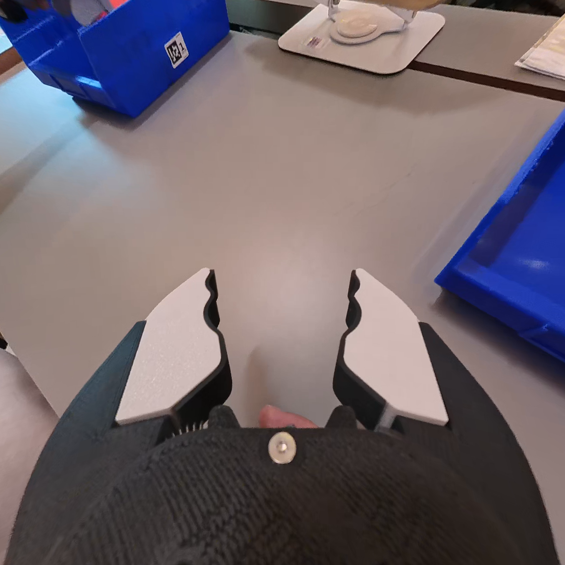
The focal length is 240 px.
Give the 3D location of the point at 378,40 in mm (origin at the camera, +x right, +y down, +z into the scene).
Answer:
(147, -372, 365)

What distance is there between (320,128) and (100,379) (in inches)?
13.84

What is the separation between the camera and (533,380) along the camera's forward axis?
0.176 m

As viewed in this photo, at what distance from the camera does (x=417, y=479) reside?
4.5cm

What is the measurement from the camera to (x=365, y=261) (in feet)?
0.759

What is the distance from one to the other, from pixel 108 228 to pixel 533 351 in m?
0.441

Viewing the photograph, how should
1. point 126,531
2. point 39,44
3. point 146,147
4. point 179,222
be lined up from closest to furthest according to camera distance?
point 126,531
point 179,222
point 146,147
point 39,44

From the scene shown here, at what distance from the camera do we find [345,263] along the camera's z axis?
0.234 meters

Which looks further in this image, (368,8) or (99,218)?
(368,8)

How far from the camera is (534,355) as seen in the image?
182 mm

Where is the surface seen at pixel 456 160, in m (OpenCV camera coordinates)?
(0.193, -0.135, 0.263)

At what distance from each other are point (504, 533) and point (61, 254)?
1.310 feet

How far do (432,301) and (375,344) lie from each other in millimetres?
164

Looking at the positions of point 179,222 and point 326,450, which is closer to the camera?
point 326,450

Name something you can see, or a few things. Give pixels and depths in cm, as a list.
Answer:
- bare grey table (275, 183): 28.6 cm
- blue bin (137, 61): 34.1 cm
- shallow blue tray (519, 259): 20.9 cm
- white base plate (360, 39): 36.4 cm

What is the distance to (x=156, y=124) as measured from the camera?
1.197 feet

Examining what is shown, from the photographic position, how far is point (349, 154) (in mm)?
289

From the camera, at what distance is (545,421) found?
0.543ft
